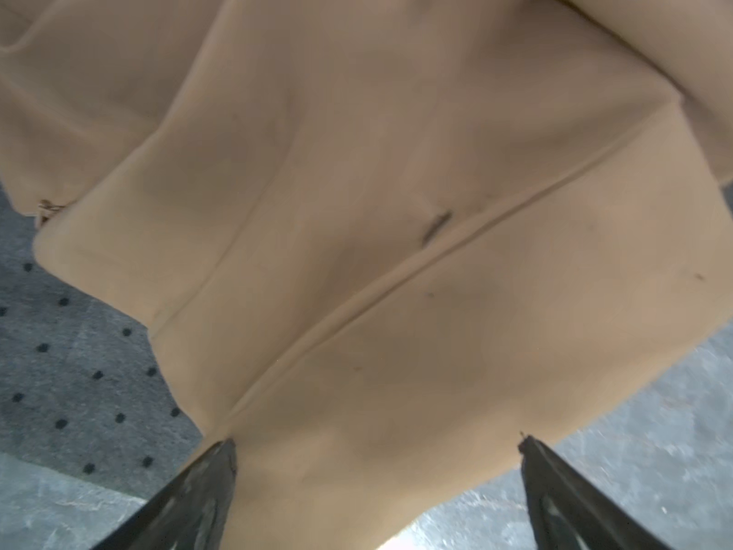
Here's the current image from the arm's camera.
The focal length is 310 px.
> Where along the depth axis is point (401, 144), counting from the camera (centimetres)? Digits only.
12.2
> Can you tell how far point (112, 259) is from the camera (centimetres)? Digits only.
13.3
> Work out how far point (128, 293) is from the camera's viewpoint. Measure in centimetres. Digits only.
13.9
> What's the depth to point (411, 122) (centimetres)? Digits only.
12.1
